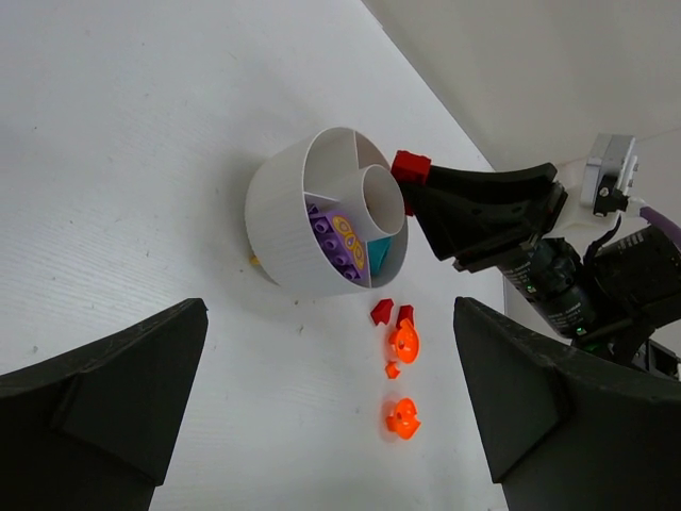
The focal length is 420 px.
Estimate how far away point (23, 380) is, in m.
0.078
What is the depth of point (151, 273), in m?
0.310
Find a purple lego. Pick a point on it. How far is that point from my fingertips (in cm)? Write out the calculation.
Where the fingertips would meet: at (327, 306), depth ≈ 14.9 cm
Purple lego: at (332, 229), depth ≈ 31.1 cm
Ahead = object depth - fingertip depth = 31.1 - 14.9 = 16.2 cm
Right of the fingertips ≈ -0.2 cm
Down from the fingertips ≈ -4.0 cm
Total distance = √(ahead² + right² + down²) = √(16.2² + (-0.2)² + (-4.0)²) = 16.7 cm
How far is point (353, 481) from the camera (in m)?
0.433
